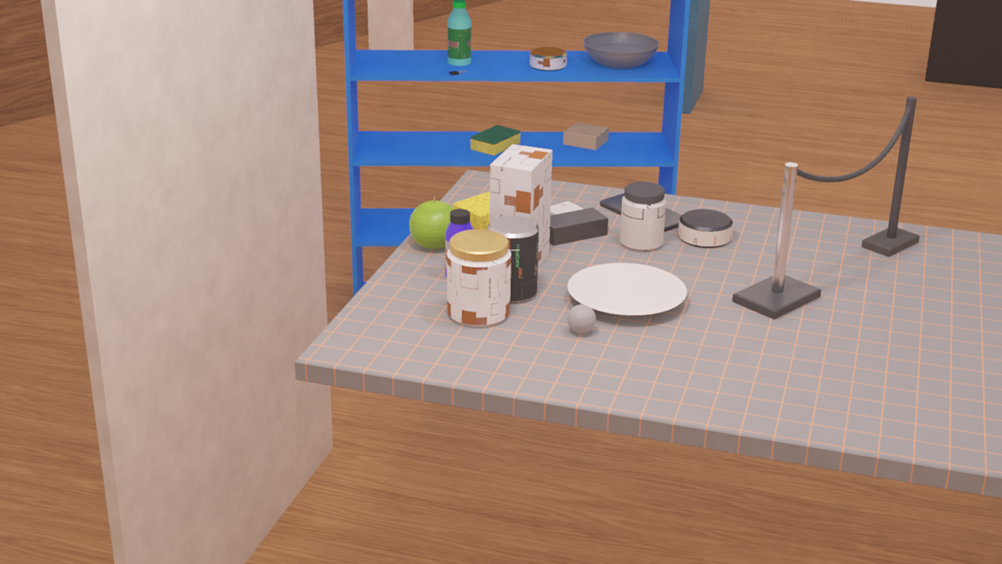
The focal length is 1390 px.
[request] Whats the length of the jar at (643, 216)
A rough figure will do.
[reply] 0.1 m.
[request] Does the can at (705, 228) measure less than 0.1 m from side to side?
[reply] Yep.
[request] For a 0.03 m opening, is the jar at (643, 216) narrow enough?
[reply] Nope.
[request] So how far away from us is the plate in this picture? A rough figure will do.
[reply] 2.0 m.
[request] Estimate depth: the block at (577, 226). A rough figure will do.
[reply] 2.2 m.
